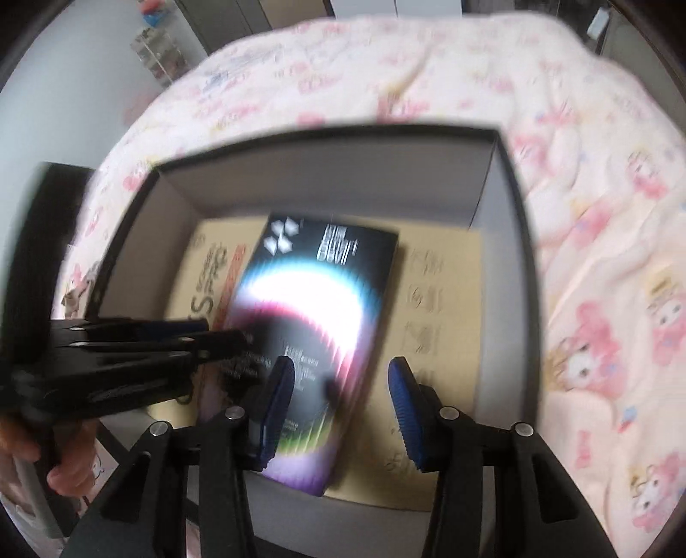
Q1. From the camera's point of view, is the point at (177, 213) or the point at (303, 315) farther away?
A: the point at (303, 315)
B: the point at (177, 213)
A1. B: the point at (177, 213)

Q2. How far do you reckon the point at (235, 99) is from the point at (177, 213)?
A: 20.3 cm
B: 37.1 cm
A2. B: 37.1 cm

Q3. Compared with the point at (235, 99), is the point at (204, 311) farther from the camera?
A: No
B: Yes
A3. A: No

